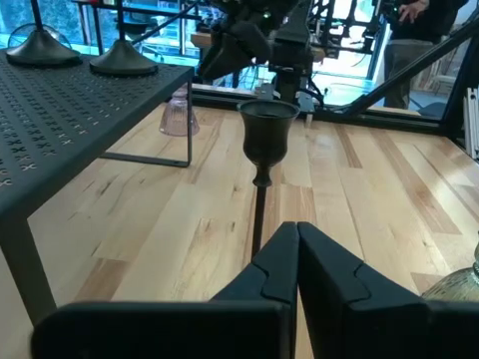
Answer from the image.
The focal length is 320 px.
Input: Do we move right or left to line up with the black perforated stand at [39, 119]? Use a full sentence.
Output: Measured against the claw, the black perforated stand at [39, 119] lies left.
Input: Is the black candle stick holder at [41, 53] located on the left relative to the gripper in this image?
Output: Yes.
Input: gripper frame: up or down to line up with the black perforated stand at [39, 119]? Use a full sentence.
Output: For pointing at the black perforated stand at [39, 119], the required vertical shift in the gripper's own frame is up.
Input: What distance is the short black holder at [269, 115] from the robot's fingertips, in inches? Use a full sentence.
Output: The short black holder at [269, 115] sits 3.2 in from the gripper's fingertips.
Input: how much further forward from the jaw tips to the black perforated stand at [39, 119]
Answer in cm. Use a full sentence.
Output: The black perforated stand at [39, 119] lies ahead of the gripper tips, along the gripper axis, by 12.1 cm.
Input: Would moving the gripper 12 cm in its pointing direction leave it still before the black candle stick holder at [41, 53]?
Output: Yes.
